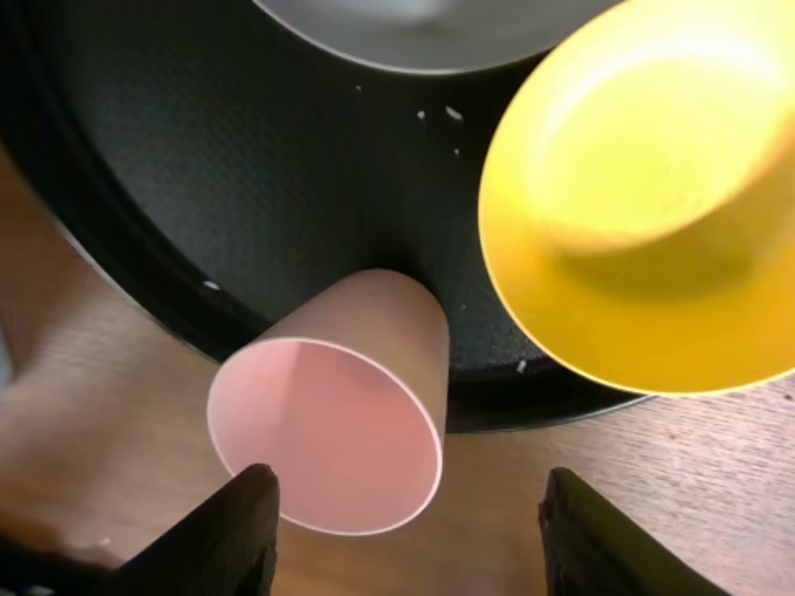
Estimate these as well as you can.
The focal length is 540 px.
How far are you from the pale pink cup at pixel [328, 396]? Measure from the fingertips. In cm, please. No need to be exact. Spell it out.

Thirteen centimetres.

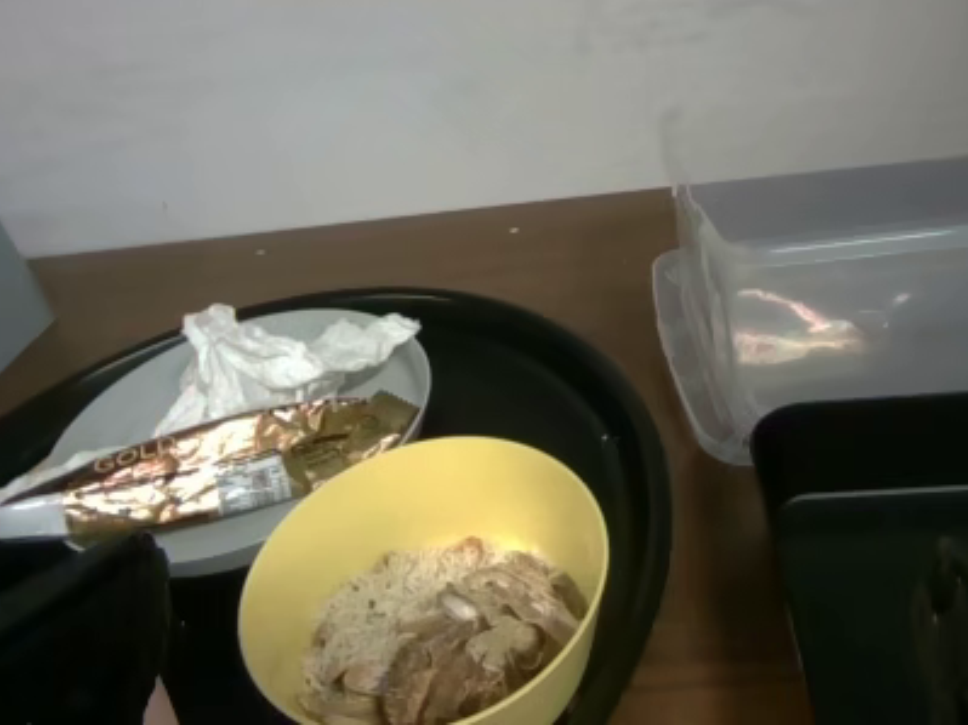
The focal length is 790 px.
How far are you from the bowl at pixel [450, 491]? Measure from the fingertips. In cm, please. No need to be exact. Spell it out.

Twenty-one centimetres.

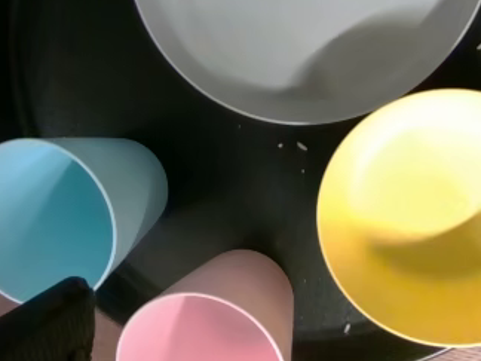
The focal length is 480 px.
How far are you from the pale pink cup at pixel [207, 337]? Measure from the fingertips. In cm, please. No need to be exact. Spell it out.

Nineteen centimetres.

